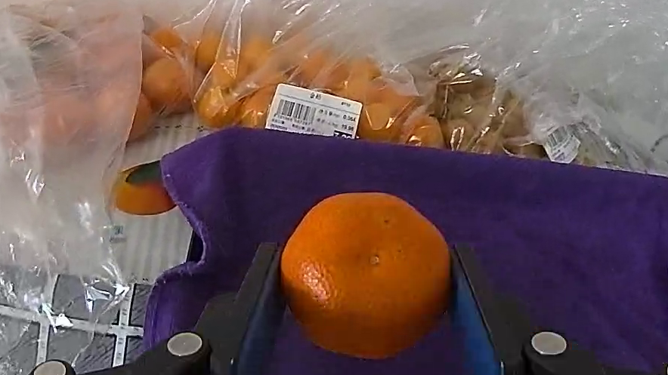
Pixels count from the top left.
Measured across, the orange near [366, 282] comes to 3.9 centimetres.
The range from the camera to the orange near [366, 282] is 9.9 centimetres.
